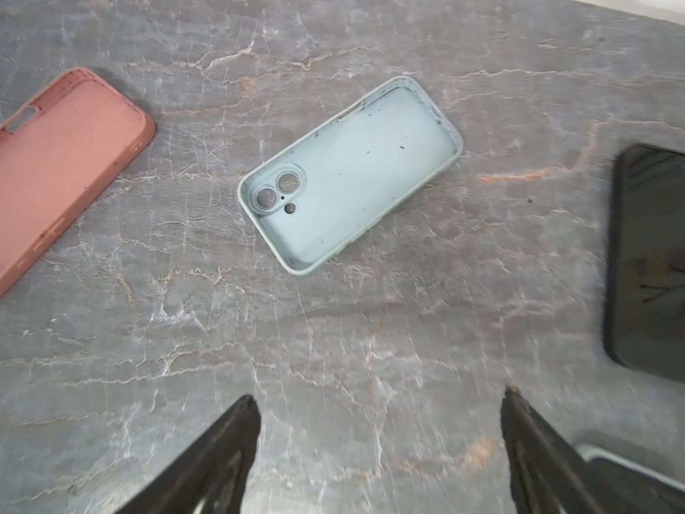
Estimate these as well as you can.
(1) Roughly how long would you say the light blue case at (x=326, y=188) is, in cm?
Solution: About 15.5cm, I think.
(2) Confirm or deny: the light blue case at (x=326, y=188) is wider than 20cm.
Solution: no
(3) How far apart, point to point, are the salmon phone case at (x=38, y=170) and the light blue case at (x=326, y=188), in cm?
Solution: The distance is about 19.4cm.
